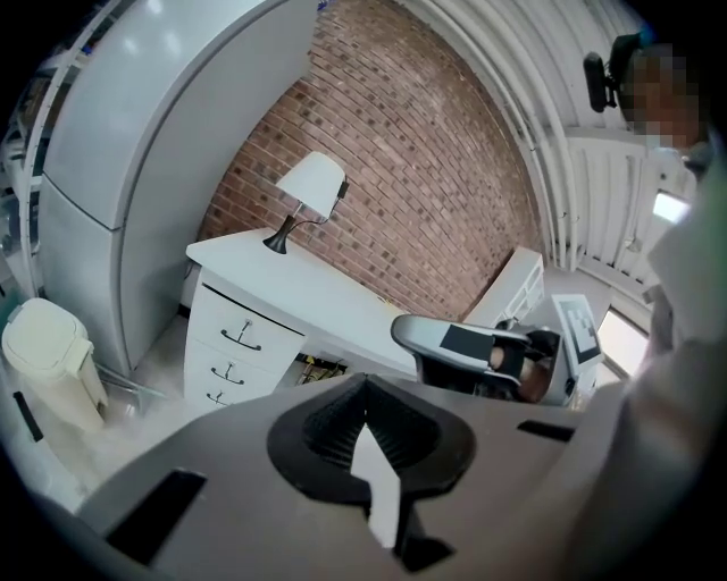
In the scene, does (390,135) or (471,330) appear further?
(390,135)

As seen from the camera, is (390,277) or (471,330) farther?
(390,277)

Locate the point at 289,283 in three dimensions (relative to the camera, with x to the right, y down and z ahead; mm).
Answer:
(-212, -18, 466)

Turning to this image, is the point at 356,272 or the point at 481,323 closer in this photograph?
the point at 356,272

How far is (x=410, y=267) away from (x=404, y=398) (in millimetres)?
1174

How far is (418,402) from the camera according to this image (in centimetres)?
6.9

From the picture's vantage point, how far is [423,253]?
116.7 centimetres

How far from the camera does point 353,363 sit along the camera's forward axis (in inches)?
45.10

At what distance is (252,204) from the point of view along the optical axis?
733 millimetres

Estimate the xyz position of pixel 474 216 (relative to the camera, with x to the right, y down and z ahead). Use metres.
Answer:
(0.868, -0.577, 1.158)

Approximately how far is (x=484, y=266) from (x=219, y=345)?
6.296 ft

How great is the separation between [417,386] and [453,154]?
4.528 ft

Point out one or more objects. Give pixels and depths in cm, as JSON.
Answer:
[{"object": "drawers", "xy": [233, 347], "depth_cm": 41.3}]

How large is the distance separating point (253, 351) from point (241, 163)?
865 mm

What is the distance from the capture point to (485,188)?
108.0 cm

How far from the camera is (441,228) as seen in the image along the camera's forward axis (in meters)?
1.12

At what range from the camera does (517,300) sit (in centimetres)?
134.9

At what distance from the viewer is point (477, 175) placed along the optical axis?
101.0 cm
